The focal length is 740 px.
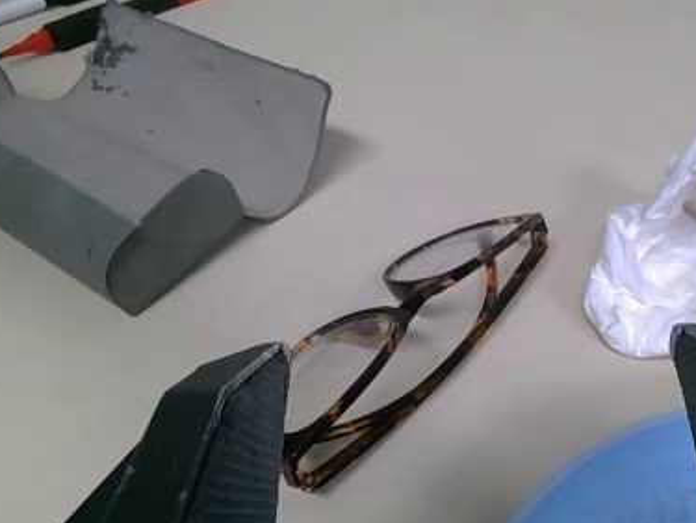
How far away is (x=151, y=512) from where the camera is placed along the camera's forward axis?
6.4 cm

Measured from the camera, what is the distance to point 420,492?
0.655 ft

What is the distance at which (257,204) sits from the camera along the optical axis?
0.30 metres

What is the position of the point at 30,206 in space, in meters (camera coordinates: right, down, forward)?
(-0.109, -0.019, 0.266)

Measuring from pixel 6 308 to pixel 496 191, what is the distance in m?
0.19

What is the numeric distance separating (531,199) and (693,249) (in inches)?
3.04

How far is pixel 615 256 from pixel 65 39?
0.32 m

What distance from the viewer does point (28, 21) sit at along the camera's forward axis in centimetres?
45.2

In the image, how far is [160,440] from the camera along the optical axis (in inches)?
2.84

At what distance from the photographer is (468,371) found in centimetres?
23.2

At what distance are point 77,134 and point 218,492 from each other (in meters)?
0.29

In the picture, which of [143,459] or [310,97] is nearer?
[143,459]

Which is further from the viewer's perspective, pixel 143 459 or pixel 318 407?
pixel 318 407

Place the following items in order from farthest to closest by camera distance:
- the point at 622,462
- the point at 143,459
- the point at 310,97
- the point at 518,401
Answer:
the point at 310,97, the point at 518,401, the point at 622,462, the point at 143,459

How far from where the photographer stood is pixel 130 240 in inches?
9.56

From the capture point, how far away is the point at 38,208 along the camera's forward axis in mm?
264

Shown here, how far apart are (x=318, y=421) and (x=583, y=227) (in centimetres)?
14.1

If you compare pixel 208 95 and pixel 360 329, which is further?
pixel 208 95

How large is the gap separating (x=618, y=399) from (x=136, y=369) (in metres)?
0.15

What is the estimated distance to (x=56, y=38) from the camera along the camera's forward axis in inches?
16.12

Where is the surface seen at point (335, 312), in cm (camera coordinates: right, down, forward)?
(-0.4, 1.8, 25.5)

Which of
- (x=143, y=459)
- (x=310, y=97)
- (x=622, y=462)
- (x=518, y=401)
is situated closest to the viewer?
(x=143, y=459)

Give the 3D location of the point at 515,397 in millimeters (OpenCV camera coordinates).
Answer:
(52, 42, 223)
